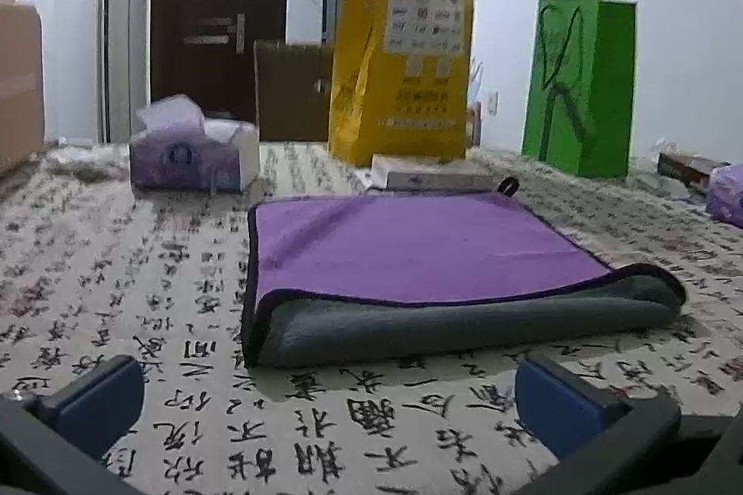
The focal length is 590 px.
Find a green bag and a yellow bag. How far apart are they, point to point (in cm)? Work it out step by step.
Green bag: at (578, 85), depth ≈ 78.6 cm
Yellow bag: at (406, 55), depth ≈ 73.1 cm
Offset across the image ≈ 26.5 cm
Depth offset = 78.6 − 73.1 = 5.5 cm
Distance = √(offset across the image² + depth offset²) = √(26.5² + 5.5²) = 27.1 cm
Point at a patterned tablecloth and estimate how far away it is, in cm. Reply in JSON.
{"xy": [22, 289], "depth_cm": 36.8}
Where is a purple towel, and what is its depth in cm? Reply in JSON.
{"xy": [410, 238], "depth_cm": 49.2}
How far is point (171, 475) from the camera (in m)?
0.213
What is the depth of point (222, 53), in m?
4.679
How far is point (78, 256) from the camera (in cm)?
43.6
